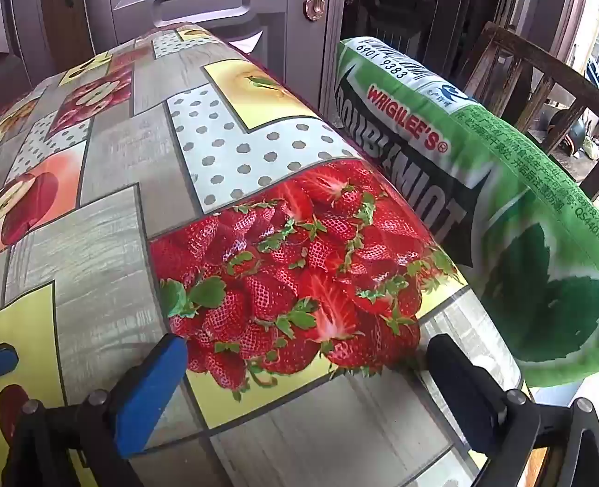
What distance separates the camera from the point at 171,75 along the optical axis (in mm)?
260

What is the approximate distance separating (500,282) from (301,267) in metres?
0.24

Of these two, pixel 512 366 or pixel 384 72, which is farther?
pixel 384 72

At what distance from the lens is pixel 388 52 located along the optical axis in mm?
396

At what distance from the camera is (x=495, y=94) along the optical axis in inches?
14.84

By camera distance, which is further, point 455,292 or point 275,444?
point 455,292

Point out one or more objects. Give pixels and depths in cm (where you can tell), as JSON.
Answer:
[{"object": "wooden chair", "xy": [574, 87]}, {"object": "table", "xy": [115, 236], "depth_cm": 14.1}, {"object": "metal door", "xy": [216, 0]}]

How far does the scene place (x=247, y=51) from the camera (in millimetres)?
776

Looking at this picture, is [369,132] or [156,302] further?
[369,132]

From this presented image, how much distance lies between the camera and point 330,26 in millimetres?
771

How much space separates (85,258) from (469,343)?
20.8 centimetres

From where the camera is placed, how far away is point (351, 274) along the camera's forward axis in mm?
130

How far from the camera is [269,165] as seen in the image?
0.17 m

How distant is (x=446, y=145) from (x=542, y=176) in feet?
0.41

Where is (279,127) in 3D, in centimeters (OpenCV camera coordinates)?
(-1.5, -8.2, 19.0)

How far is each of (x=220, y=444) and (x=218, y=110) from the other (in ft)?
0.72

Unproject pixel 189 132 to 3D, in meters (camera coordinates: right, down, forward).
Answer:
(-0.082, -0.083, 0.191)

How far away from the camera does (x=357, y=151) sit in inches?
7.69
